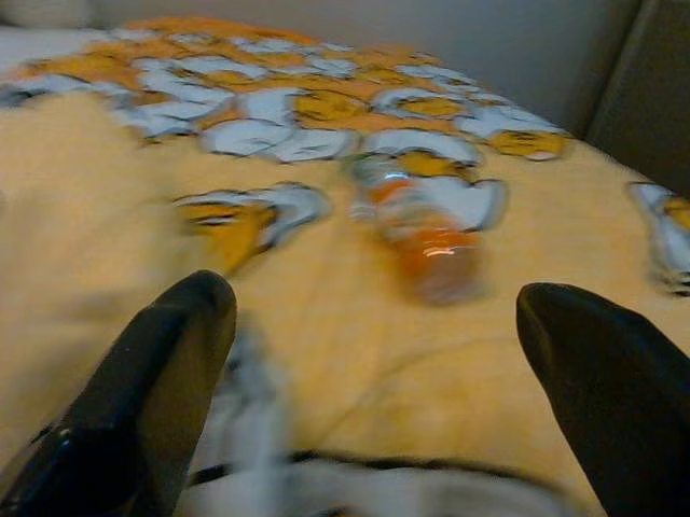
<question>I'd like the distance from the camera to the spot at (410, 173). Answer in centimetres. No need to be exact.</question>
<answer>42</answer>
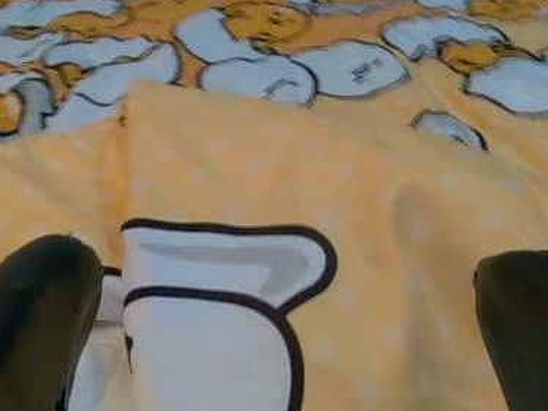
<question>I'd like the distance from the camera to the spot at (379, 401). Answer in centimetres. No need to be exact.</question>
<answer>24</answer>
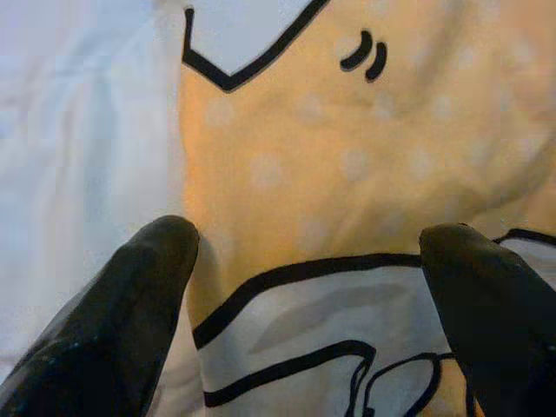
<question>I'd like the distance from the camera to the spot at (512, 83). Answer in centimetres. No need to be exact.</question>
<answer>13</answer>
